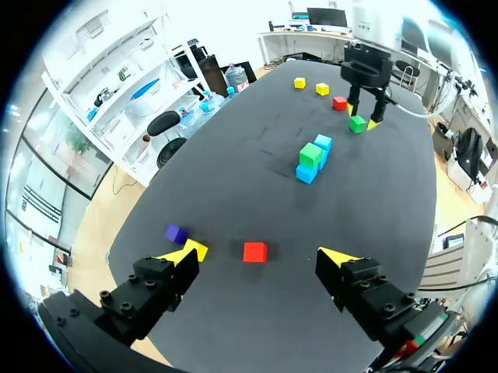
- Before the grasp: does the red cube at (254, 250) fit within a 5.5 cm grip aperture? Return a boolean.
- True
- The purple cube at (175, 233) is how far from the camera?
- Looks like 27.7 cm.
- ok so the yellow cube at (322, 88) and the red cube at (254, 250), which one is further away from the camera in this shot
- The yellow cube is further away.
- From where this photo was taken, how far away is the green cube at (310, 155)?
- Around 25.6 cm.
